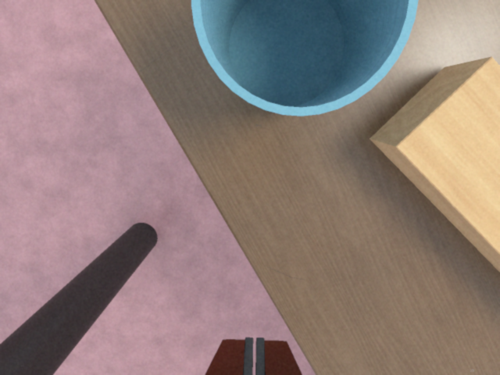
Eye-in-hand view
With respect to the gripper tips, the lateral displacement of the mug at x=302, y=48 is twenty-seven millimetres right.
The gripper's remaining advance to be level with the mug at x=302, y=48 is one hundred twenty-nine millimetres.
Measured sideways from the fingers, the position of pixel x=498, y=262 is one hundred forty-eight millimetres right.
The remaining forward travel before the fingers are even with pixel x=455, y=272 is one hundred thirty-six millimetres.
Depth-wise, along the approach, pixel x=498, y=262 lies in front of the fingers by one hundred thirteen millimetres.
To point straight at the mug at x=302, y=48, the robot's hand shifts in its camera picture up.
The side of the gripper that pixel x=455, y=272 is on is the right.
